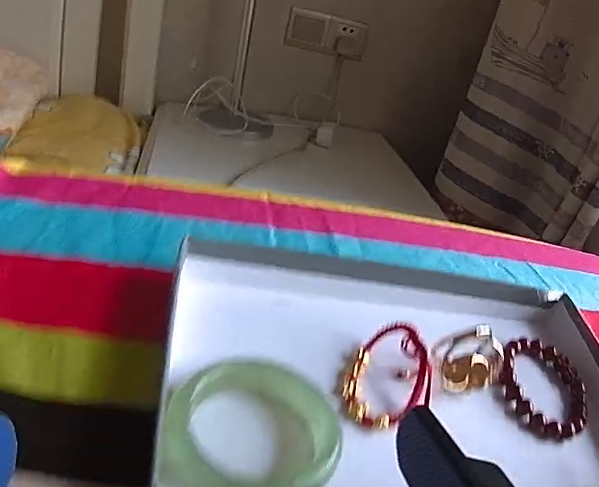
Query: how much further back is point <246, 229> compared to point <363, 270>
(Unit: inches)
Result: Roughly 2.1 inches.
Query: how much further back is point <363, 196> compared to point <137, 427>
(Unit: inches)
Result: Roughly 24.6 inches.
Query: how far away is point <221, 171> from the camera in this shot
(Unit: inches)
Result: 30.6 inches from the camera.
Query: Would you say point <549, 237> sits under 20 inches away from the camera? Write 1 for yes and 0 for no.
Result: 0
